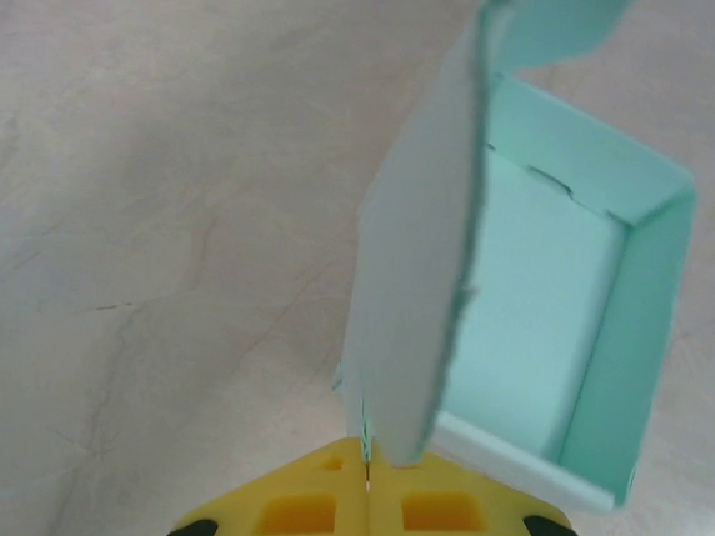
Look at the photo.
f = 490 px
the spot at column 524, row 175 depth estimate (centimetres) = 25.9
the spot at column 311, row 215 → the spot at column 105, row 359 length (centimetres) = 12.2
the spot at column 261, row 425 depth (from camera) (centimetres) = 21.9
farther from camera (the spot at column 411, row 521 vs the spot at column 695, row 461) = spot at column 695, row 461
the spot at column 105, row 359 vs the spot at column 306, row 99 nearer camera = spot at column 105, row 359
the spot at column 261, row 425 to the spot at column 524, row 175 dist (centimetres) = 18.2
the spot at column 411, row 521 to the spot at column 306, row 99 straight line (centimetres) = 25.9
